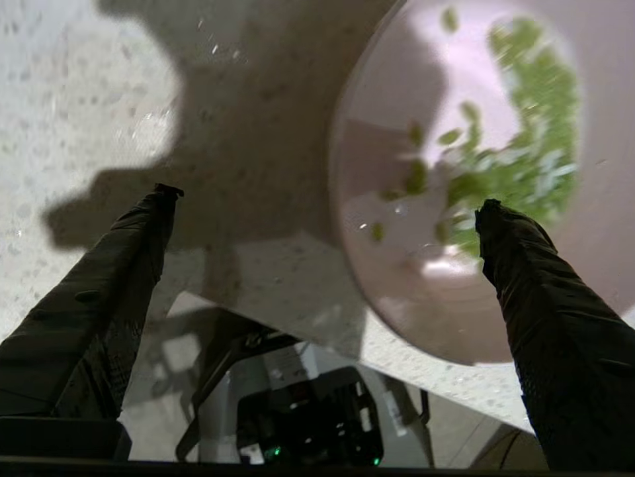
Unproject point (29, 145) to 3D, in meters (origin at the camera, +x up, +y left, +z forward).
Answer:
(0.029, 0.089, 0.126)

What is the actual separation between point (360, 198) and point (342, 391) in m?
0.865

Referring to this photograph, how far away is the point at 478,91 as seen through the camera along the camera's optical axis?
170 millimetres

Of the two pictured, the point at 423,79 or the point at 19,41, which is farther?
the point at 423,79

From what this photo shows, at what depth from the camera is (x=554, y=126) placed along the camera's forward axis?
185mm

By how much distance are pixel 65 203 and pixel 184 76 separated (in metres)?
0.057

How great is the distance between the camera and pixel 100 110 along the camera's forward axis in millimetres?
130

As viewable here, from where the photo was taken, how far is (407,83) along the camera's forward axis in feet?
0.524

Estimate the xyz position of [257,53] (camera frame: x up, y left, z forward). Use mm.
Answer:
(60, 20, 140)

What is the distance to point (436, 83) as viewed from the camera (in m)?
0.163

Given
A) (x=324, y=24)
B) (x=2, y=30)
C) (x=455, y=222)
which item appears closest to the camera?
(x=2, y=30)

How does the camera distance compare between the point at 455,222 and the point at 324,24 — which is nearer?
the point at 324,24

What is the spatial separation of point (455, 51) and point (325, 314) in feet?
0.365

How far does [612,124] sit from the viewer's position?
0.617 feet

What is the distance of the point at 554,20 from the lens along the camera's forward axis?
0.172m

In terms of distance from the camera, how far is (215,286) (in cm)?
16.0

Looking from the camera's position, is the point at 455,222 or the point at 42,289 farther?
the point at 455,222

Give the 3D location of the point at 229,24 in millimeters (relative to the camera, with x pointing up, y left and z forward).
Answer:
(68, 28, 135)

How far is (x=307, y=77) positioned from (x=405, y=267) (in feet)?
0.269

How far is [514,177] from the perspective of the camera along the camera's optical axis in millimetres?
186

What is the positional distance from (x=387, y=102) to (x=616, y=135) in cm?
10.3

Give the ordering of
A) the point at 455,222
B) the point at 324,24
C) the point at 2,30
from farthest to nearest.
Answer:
the point at 455,222, the point at 324,24, the point at 2,30

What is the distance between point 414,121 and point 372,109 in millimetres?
18
